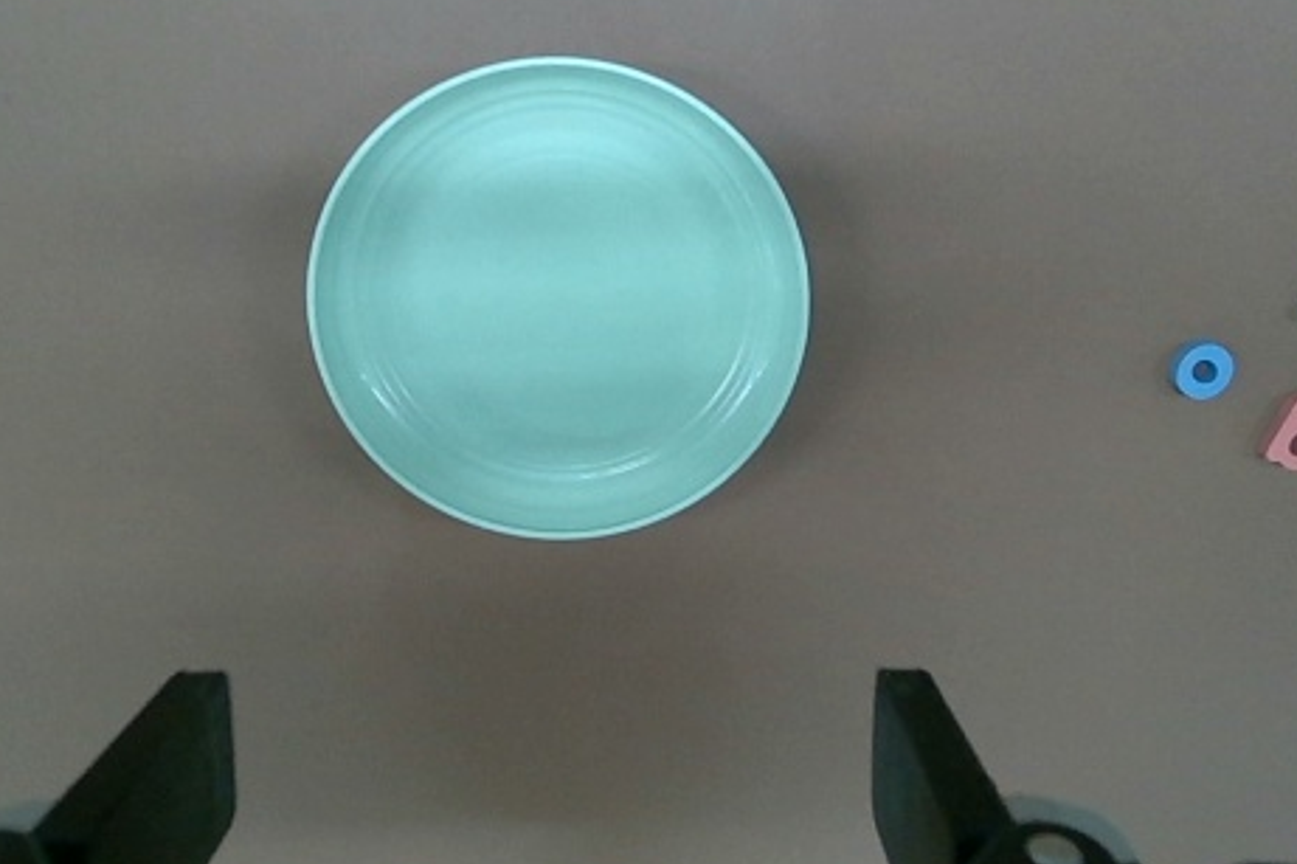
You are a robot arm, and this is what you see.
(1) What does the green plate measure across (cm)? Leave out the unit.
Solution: 19.7
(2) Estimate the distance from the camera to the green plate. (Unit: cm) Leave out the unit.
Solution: 44.9
